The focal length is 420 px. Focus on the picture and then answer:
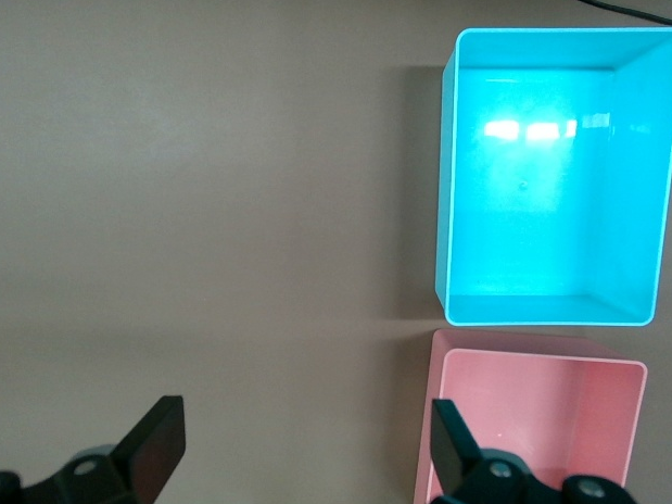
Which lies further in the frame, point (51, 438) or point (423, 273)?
point (51, 438)

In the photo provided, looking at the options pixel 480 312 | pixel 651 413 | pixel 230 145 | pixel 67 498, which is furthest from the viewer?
pixel 651 413

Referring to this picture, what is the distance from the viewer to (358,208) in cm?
55.7

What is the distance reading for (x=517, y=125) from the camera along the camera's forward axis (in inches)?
21.18

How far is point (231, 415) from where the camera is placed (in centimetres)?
60.2

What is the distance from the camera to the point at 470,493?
3.76 inches

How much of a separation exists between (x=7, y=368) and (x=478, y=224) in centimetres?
69.1

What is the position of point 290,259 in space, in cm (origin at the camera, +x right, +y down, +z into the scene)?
(-6.1, 1.0, 56.9)

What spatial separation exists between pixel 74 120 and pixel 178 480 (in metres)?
0.527

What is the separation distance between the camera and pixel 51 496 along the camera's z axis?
10.0cm

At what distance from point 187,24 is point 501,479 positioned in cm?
59.0

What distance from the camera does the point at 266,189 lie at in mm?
555

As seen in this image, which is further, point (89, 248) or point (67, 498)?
point (89, 248)

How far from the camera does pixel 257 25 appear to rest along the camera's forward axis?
1.721 feet

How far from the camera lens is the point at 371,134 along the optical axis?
1.778 ft

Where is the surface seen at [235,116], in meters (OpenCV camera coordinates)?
(-0.130, -0.174, 0.542)

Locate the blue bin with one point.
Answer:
[457, 188]

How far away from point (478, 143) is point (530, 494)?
0.505 m
